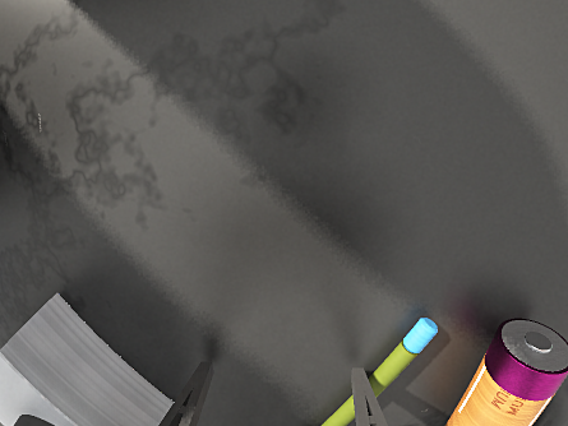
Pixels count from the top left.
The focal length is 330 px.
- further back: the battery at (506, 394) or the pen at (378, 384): The pen
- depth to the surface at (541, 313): 10.1cm
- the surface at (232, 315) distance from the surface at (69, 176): 7.1cm
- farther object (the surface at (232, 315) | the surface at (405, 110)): The surface at (232, 315)
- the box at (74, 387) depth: 9.0cm
